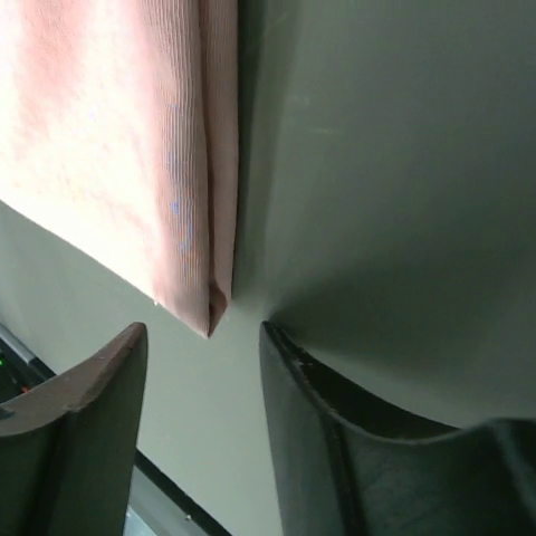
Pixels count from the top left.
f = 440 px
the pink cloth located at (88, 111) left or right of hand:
Left
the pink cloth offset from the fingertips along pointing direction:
0.040 meters
